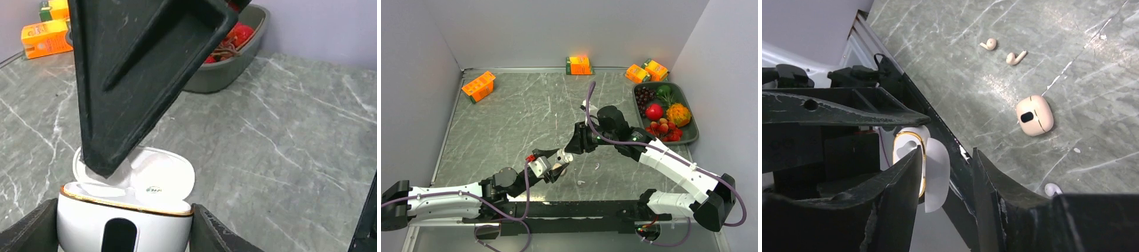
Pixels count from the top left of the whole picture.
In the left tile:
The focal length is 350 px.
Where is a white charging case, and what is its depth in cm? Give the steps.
Location: (125, 243)
Edge pixels: (57, 205), (192, 213)
Size in pixels = sqrt((192 - 57)^2 + (213 - 205)^2) = 135 px
Actual size ≈ 5.2 cm
Depth = focal length * actual size / size in pixels = 350 * 5.2 / 135 = 13.5 cm
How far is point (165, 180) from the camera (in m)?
0.146
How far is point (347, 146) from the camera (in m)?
0.456
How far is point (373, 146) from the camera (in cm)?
45.1
